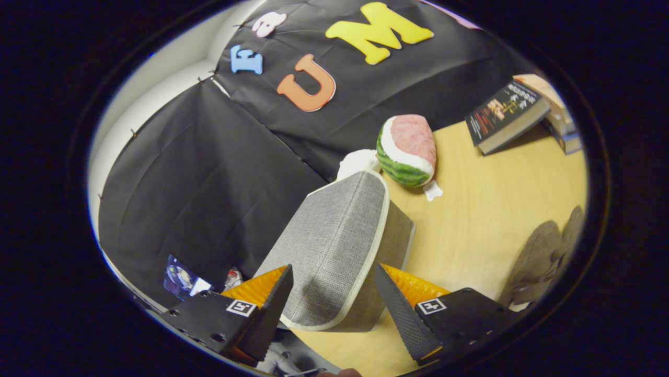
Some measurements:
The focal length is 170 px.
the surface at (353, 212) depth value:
0.19 meters
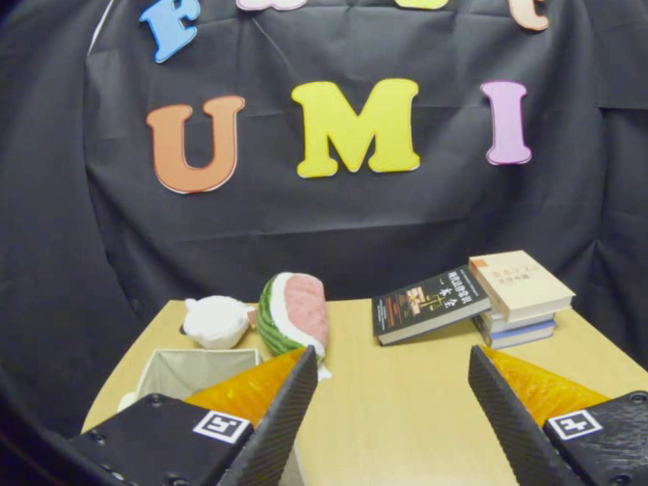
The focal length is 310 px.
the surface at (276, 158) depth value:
0.85 meters
